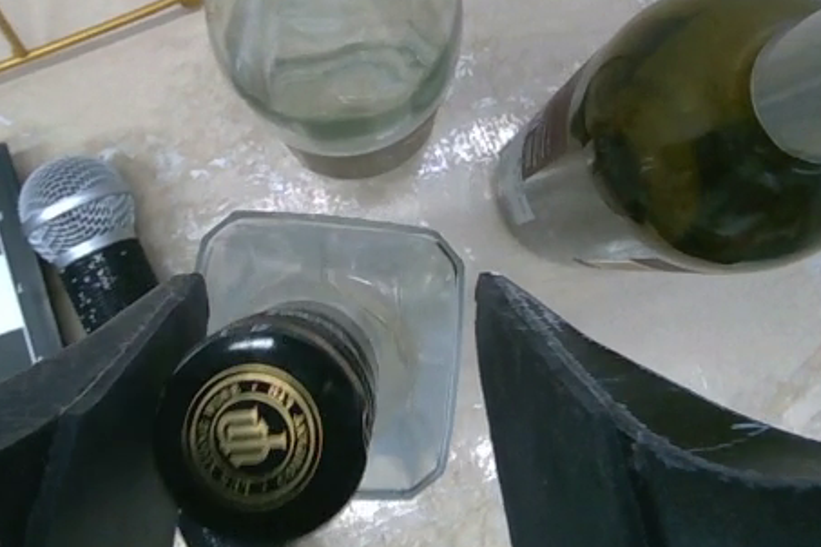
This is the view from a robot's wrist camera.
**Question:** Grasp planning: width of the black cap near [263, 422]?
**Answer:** 2.7cm

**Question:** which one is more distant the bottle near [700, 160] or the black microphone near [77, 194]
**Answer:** the black microphone

